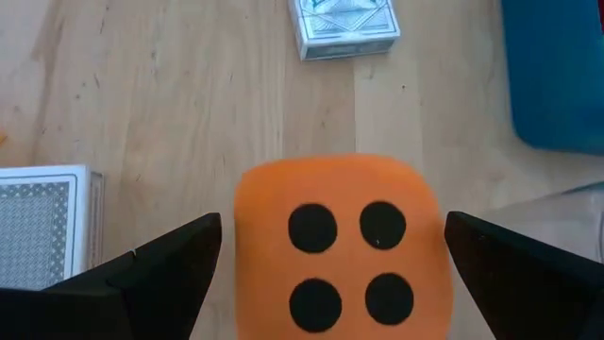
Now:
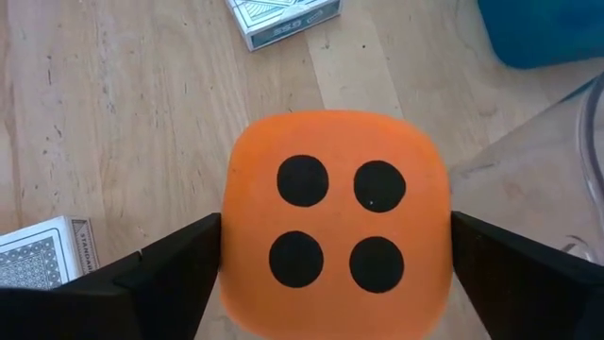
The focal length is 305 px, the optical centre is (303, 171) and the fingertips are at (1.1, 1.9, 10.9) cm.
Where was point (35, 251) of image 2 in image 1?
[47, 192]
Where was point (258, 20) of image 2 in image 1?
[318, 35]
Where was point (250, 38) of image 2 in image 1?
[306, 49]
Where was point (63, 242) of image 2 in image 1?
[79, 190]
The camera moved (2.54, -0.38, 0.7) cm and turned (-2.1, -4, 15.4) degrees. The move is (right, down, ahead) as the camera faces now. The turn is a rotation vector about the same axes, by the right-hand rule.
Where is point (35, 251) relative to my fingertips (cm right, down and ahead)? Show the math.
Same point in image 1: (47, 192)
Lens distortion: small
Without the rotation = (47, 192) rotated by (2.1, 4, -15.4) degrees = (95, 241)
Disparity in x = 95 - 35 = 60 px
Pixels from centre = 95 - 303 = -208 px
Depth = (focal length × move right - pixels from centre × move ahead) / disparity = (305 × 2.54 - (-208) × 0.7) / 60 = (774.7 - (-145.6)) / 60 = 920.3 / 60 = 15.3 cm
Right of the camera ≈ -13.6 cm
Down from the camera ≈ 4.1 cm
Offset = (right, down, depth) - fingertips = (-13.6, 4.1, 15.3) - (1.1, 1.9, 10.9) = (-14.7, 2.2, 4.4) cm
If I closed now, would that point be between the fingertips? no
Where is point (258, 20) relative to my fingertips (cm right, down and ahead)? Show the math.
Same point in image 1: (318, 35)
Lens distortion: small
Without the rotation = (318, 35) rotated by (2.1, 4, -15.4) degrees = (301, 19)
Disparity in x = 301 - 258 = 43 px
Pixels from centre = 301 - 303 = -2 px
Depth = (focal length × move right - pixels from centre × move ahead) / disparity = (305 × 2.54 - (-2) × 0.7) / 43 = (774.7 - (-1.4)) / 43 = 776.1 / 43 = 18.0 cm
Right of the camera = (x - centre x) × depth / focal length = (258 - 303) × 18.0 / 305 = -2.7 cm
Down from the camera = (y - centre y) × depth / focal length = (20 - 171) × 18.0 / 305 = -8.9 cm
Offset = (right, down, depth) - fingertips = (-2.7, -8.9, 18.0) - (1.1, 1.9, 10.9) = (-3.8, -10.8, 7.1) cm
If I closed now, would that point be between the fingertips? no
